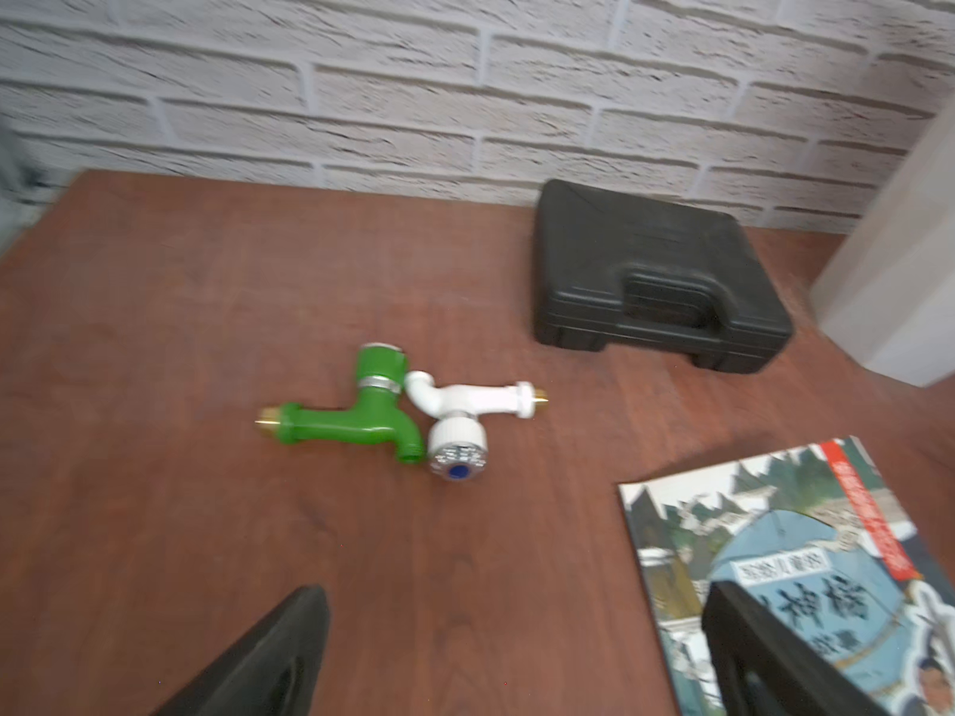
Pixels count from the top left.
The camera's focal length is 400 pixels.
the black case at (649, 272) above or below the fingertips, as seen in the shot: Above.
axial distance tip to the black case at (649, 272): 30.4 centimetres.
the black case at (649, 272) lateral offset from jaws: 11.8 centimetres right.
